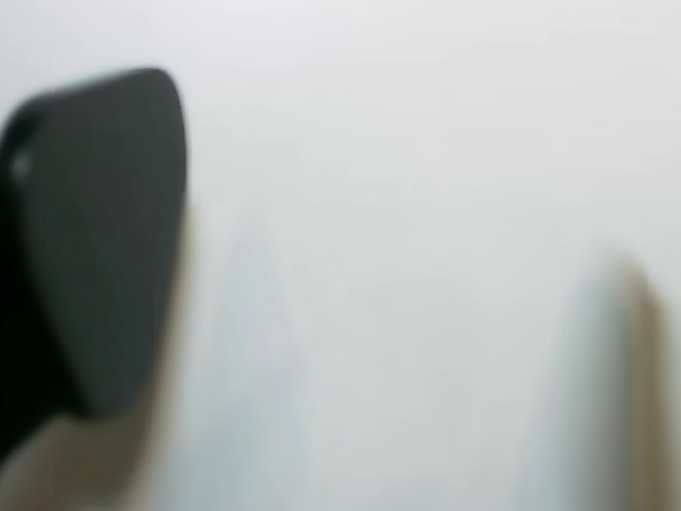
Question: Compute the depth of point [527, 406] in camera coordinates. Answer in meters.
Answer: 0.139 m from the camera.

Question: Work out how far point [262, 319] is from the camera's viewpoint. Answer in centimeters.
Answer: 13.3 cm.

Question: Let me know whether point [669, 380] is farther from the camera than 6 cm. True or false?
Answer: True

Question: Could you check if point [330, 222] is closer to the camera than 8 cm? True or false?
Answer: False

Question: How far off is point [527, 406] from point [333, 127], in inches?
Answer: roughly 2.2 in

